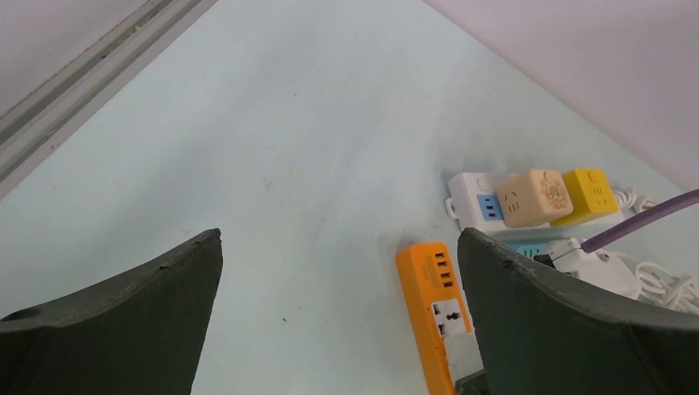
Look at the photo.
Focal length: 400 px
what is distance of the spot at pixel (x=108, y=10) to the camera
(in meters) It's roughly 0.431 meters from the lens.
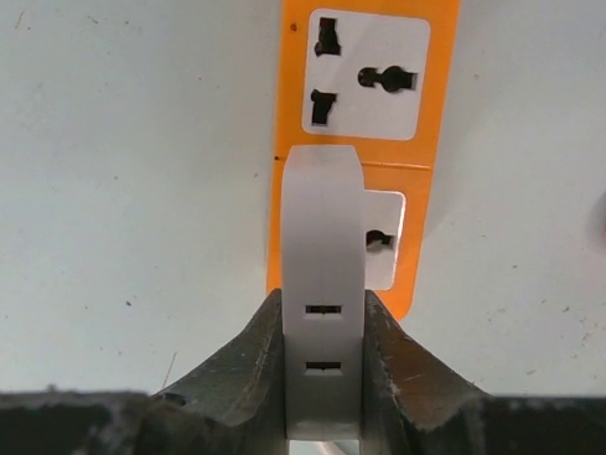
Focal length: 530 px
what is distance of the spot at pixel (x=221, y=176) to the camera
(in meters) It's roughly 0.189 meters from the lens.
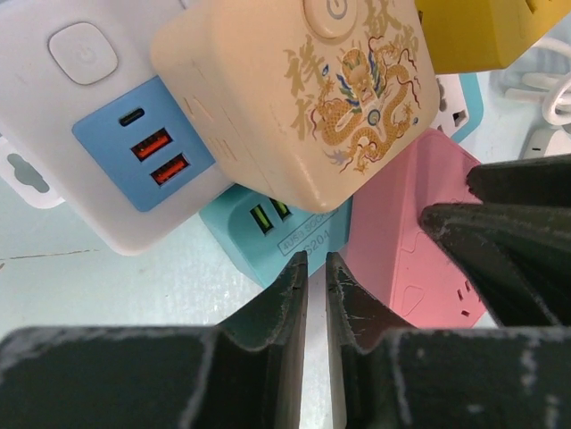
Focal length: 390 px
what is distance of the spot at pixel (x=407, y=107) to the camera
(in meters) It's roughly 0.102 meters from the lens.
